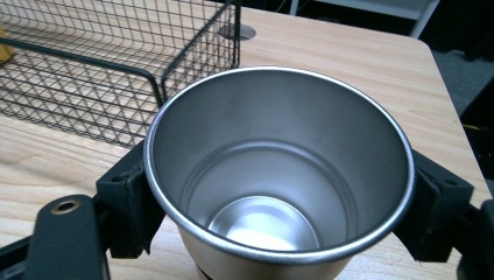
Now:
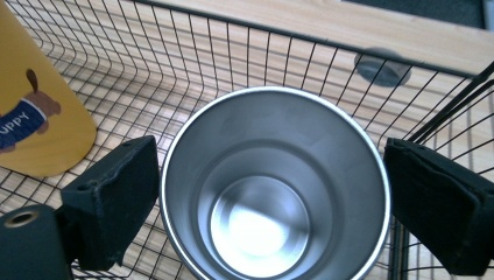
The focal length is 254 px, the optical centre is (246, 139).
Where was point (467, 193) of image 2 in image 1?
on the gripper
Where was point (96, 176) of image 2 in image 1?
on the gripper
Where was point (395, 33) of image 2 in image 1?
[253, 18]
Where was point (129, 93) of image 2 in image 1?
[47, 39]
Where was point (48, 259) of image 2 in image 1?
on the gripper
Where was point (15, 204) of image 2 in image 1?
out of view
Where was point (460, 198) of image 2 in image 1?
on the gripper
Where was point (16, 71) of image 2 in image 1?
out of view
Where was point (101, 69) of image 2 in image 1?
[30, 27]
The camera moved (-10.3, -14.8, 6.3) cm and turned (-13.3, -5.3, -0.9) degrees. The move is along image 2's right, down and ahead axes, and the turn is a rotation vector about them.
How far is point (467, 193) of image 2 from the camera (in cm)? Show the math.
In image 1: it moves with the camera, so can't triangulate
Estimated depth ≈ 5.8 cm
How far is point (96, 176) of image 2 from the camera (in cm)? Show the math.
In image 1: it moves with the camera, so can't triangulate
Estimated depth ≈ 6.2 cm
